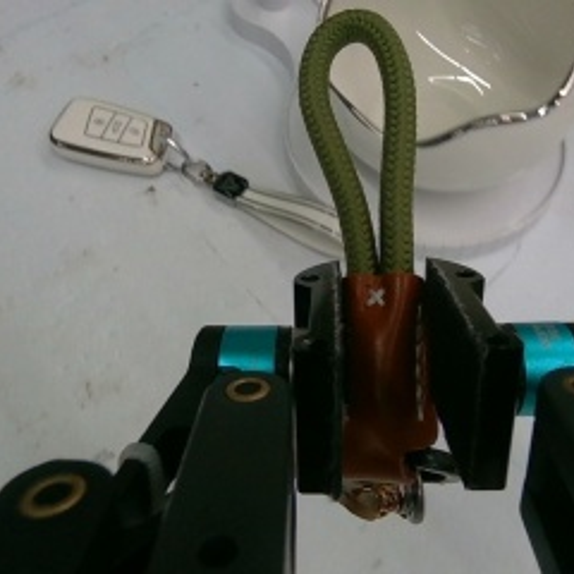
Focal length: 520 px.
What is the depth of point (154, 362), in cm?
24.9
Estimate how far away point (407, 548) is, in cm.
21.8
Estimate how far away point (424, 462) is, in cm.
9.6
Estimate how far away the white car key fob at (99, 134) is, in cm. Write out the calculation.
Real size ≈ 6.7 cm
Edge pixels: (55, 123), (169, 151)
Size in pixels = √((169 - 55)² + (151 - 123)²) = 117 px
Distance = focal length × real size / size in pixels = 520 × 6.7 / 117 = 29.8 cm
